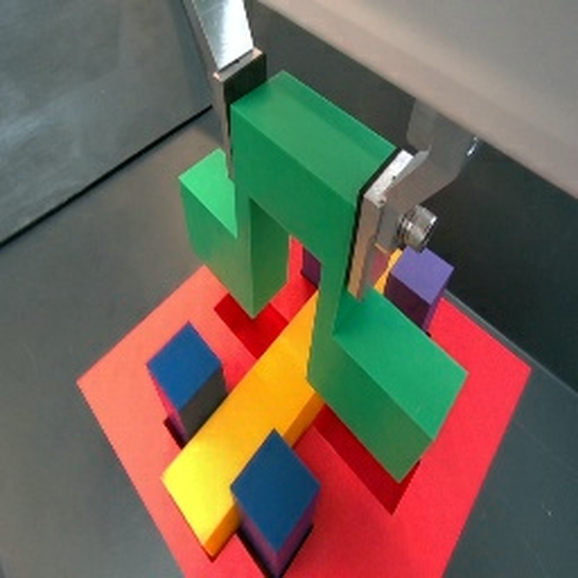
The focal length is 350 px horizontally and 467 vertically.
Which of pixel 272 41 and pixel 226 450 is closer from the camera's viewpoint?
pixel 226 450

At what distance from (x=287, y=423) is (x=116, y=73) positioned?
41.3cm

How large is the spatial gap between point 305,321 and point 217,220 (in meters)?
0.086

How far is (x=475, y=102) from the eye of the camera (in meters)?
0.068

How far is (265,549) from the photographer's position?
6.51 inches

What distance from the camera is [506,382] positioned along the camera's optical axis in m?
0.245

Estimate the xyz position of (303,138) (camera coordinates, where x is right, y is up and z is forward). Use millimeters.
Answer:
(8, 40, 126)

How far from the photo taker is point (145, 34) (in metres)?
0.461

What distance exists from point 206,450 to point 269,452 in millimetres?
48

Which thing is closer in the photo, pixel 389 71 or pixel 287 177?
pixel 389 71

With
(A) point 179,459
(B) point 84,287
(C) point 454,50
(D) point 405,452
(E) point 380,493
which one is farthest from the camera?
(B) point 84,287

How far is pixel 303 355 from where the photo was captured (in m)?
0.224

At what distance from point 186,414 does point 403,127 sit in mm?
275

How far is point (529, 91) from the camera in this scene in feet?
0.202

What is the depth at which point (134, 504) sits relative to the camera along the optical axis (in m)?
0.258

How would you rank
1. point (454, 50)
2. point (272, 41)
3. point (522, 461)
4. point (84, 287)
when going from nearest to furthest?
point (454, 50) < point (522, 461) < point (84, 287) < point (272, 41)

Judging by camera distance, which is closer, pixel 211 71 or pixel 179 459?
pixel 211 71

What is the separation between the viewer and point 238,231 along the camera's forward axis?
0.558ft

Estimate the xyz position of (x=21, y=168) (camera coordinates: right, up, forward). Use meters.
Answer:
(-0.290, 0.100, 0.387)

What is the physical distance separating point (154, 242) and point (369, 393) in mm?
301

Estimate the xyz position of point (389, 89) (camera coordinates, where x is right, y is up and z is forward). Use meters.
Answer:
(0.101, 0.141, 0.330)

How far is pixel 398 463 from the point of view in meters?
0.155

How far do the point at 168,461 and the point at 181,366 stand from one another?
0.199ft
